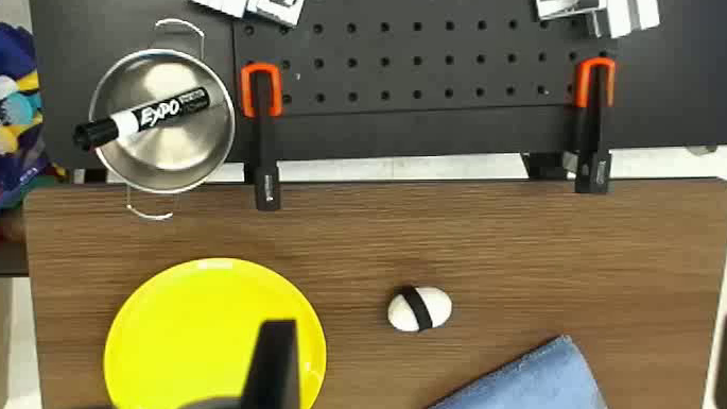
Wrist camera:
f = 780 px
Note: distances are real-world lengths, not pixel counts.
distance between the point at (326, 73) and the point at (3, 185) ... 67.3 cm
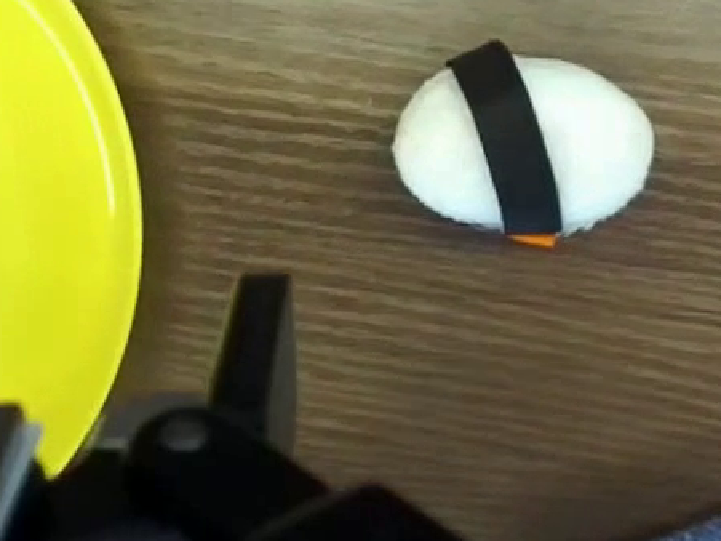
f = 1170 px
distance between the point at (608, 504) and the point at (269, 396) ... 19.2 cm
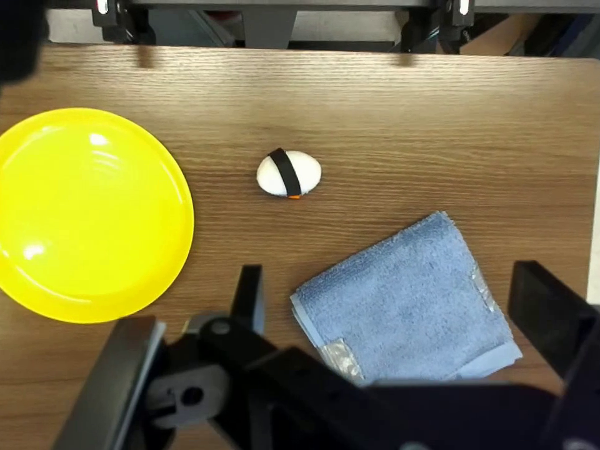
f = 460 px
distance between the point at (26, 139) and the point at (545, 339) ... 42.2 cm
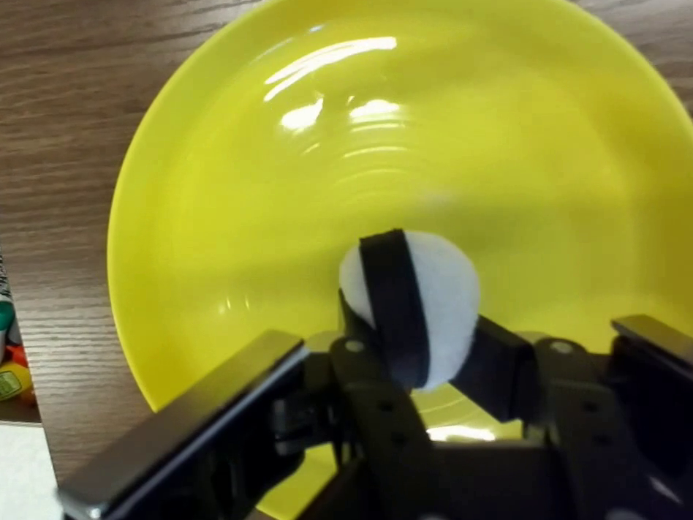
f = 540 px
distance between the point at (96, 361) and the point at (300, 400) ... 15.3 cm
